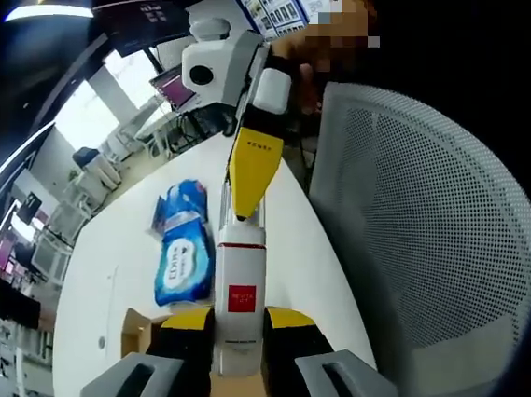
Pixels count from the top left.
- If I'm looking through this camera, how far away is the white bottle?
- Around 106 millimeters.
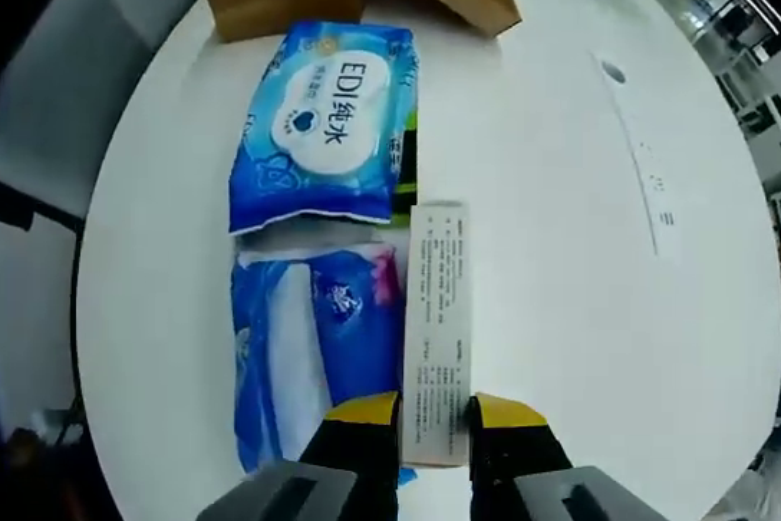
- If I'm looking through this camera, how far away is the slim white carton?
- Around 128 millimeters.
